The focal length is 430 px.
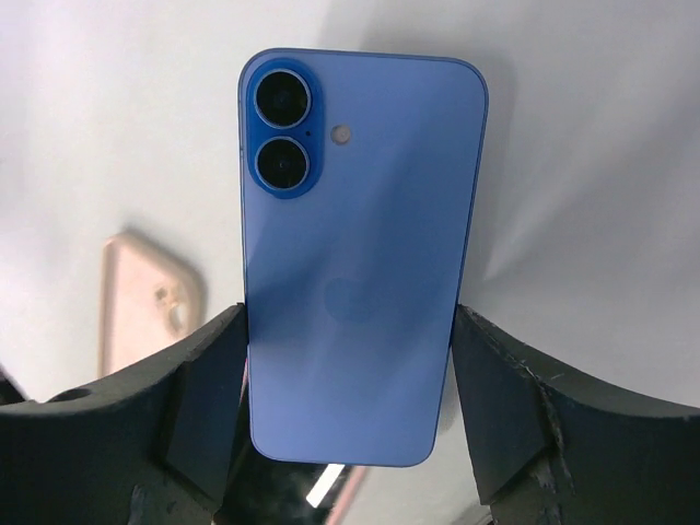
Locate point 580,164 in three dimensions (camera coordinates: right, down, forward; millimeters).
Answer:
(66, -30, 125)

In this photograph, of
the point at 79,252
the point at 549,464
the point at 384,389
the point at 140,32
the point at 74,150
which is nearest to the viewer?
the point at 549,464

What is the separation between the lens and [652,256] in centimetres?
12.2

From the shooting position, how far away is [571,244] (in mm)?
131

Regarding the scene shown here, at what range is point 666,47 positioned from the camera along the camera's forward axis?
0.357 feet

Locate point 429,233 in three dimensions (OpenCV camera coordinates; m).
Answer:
(0.023, -0.010, 0.133)

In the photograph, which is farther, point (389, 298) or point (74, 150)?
point (74, 150)

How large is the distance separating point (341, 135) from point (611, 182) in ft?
0.260

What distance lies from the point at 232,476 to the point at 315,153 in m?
0.193

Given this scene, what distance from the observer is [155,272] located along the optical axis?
24.0cm

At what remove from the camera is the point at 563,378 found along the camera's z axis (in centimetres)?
8.3

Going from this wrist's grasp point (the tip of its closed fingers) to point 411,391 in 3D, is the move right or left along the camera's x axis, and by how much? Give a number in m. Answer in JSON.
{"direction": "right", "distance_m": 0.022}

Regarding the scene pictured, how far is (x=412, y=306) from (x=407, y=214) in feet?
0.103

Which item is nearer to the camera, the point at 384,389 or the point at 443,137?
the point at 443,137

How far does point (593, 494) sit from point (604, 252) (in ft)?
0.275

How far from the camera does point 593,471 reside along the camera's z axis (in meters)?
0.061

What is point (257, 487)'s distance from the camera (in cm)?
22.4

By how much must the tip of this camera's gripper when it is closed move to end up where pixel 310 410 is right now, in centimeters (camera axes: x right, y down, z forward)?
(-1.5, 3.7, 0.8)

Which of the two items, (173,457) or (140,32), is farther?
(140,32)

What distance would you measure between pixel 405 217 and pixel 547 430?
74mm

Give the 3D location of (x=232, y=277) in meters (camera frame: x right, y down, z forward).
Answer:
(-0.060, 0.006, 0.210)

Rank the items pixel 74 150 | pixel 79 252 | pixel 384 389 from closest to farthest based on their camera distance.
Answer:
pixel 384 389 → pixel 74 150 → pixel 79 252

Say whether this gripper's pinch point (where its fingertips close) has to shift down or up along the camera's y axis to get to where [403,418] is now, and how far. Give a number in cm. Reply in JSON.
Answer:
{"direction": "down", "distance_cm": 4.0}

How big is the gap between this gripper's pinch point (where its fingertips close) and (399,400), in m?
0.037

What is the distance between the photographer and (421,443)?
162mm

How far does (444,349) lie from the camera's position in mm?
148

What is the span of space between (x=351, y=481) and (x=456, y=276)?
4.51 inches
